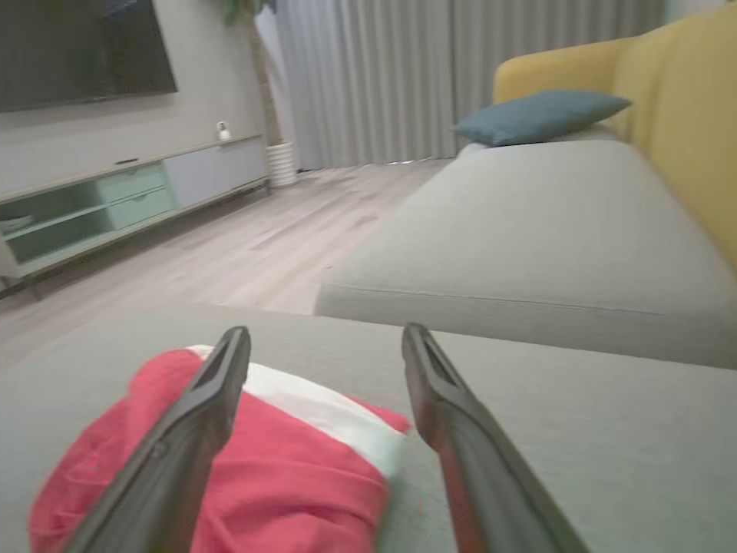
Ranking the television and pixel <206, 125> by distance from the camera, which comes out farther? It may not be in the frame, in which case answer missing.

pixel <206, 125>

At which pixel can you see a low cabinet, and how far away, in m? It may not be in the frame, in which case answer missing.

<121, 207>, 2.03 m

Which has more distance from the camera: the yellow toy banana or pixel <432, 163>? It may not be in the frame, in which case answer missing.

missing

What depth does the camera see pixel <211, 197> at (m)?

approximately 2.63 m

